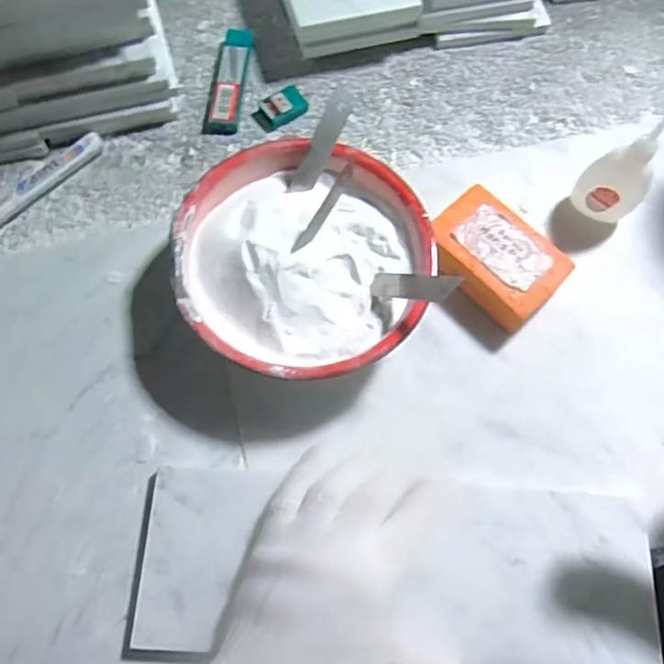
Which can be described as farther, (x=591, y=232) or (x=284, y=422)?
(x=591, y=232)

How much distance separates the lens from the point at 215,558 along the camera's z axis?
0.358 meters

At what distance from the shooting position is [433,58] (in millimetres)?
523

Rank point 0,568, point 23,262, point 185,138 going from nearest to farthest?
point 0,568
point 23,262
point 185,138

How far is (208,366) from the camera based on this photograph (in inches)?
15.95

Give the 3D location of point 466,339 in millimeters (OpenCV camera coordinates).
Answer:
(94, 5, 423)

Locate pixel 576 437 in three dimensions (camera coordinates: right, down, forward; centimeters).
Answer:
(16.2, 7.0, 40.1)

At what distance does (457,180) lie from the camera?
47.1 centimetres

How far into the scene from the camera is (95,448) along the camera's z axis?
384 mm

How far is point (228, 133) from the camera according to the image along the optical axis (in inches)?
19.17

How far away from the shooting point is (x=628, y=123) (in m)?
0.505

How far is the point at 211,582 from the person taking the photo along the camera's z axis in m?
0.353

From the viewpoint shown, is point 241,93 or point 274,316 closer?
point 274,316

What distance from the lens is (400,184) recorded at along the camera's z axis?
408mm

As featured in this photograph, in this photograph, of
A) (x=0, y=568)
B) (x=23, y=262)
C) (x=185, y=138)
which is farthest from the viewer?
(x=185, y=138)

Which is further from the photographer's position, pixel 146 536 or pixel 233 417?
pixel 233 417

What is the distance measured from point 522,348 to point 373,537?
0.570 ft

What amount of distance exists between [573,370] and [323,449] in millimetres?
185

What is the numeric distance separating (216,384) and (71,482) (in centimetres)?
10.7

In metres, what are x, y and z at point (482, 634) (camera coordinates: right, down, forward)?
(0.086, 0.172, 0.344)

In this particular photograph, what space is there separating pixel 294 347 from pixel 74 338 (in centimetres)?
15.4

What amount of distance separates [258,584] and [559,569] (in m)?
0.179

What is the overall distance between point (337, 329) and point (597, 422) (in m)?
0.188
